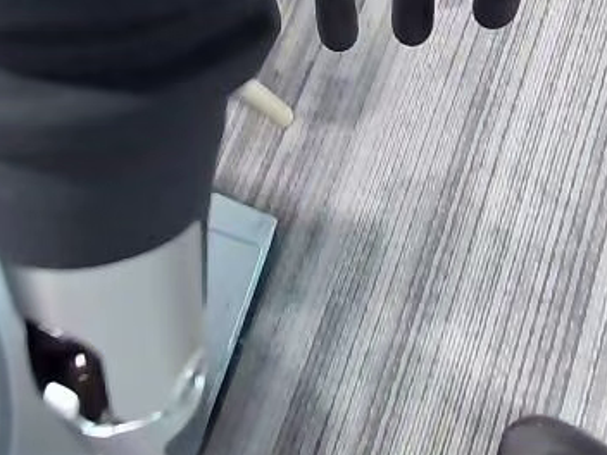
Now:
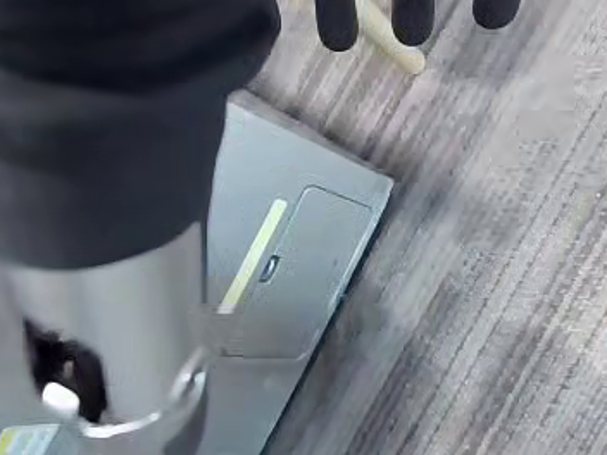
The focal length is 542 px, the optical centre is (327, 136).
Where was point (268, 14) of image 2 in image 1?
on the gripper
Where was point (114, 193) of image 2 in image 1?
on the gripper
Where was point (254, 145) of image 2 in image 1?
hidden
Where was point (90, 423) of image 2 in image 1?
on the gripper
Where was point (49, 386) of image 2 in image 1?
on the gripper
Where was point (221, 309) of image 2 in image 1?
hidden
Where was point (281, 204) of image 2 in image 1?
hidden
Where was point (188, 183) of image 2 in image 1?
on the gripper
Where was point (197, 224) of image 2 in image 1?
on the gripper
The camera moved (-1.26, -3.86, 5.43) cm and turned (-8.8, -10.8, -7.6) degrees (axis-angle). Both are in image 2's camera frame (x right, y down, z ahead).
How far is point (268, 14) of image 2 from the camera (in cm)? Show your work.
Match in image 1: it moves with the camera, so can't triangulate
Estimated depth ~ 6.6 cm
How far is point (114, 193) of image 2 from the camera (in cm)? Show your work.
Match in image 1: it moves with the camera, so can't triangulate
Estimated depth ~ 6.2 cm
